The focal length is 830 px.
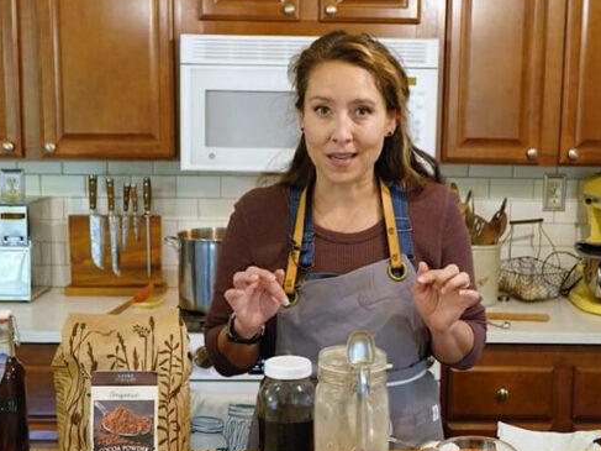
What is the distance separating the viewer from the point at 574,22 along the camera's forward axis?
2.76m

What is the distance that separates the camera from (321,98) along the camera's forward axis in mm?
1498

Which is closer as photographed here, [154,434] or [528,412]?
[154,434]

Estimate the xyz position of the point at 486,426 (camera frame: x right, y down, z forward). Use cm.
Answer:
(60, 65, 264)

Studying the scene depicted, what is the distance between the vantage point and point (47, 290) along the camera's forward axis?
3158 millimetres

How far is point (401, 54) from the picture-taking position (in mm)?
2737

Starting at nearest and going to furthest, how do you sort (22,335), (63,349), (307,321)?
1. (63,349)
2. (307,321)
3. (22,335)

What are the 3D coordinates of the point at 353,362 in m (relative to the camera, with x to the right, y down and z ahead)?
(0.07, 0.18, 1.09)

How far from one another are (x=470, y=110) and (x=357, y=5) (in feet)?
1.71

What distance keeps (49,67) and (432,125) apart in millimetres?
1292

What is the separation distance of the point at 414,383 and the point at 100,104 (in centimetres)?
161

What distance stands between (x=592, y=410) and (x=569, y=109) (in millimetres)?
1003

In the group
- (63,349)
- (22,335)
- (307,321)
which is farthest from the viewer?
(22,335)

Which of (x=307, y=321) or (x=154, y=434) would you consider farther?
(x=307, y=321)

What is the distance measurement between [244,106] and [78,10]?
637 mm

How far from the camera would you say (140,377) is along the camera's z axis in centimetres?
125

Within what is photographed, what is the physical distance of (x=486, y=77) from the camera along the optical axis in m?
2.80

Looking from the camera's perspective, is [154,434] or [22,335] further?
[22,335]

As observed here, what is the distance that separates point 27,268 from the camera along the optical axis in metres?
2.89

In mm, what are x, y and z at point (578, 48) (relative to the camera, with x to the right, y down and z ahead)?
(931, -591, 2770)

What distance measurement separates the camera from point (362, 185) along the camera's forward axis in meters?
1.67

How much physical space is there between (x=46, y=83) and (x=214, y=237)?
0.78 metres

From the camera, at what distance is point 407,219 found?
5.52 ft
